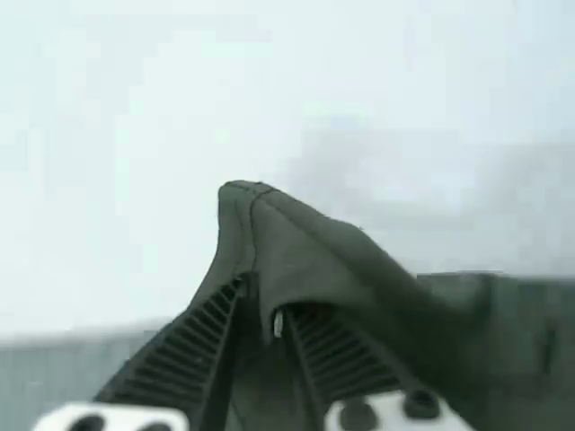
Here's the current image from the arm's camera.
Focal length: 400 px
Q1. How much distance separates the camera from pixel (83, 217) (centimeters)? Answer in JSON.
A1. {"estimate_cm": 35.9}

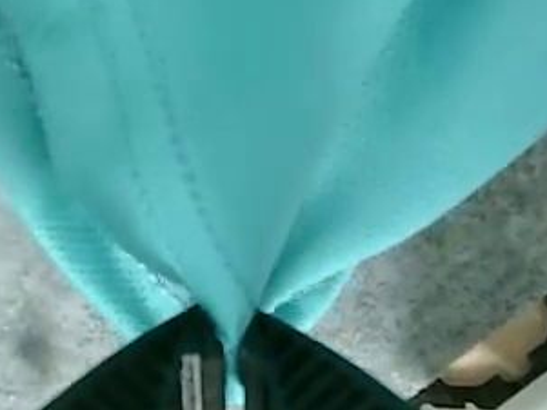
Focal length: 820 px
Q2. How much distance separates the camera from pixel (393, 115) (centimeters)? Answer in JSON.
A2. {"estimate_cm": 13.2}

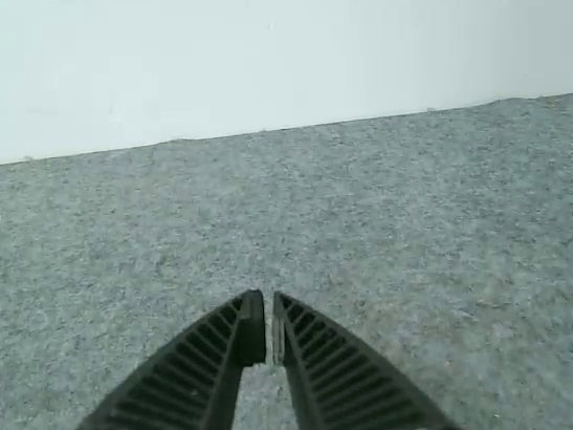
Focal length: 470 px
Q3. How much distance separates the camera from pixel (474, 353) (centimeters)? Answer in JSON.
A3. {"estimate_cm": 32.9}

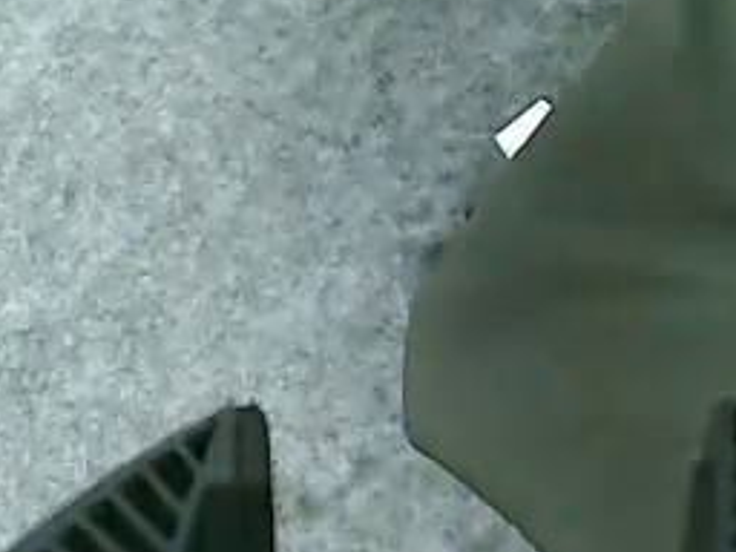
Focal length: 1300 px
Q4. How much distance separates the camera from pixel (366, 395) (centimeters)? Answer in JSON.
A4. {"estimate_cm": 31.6}

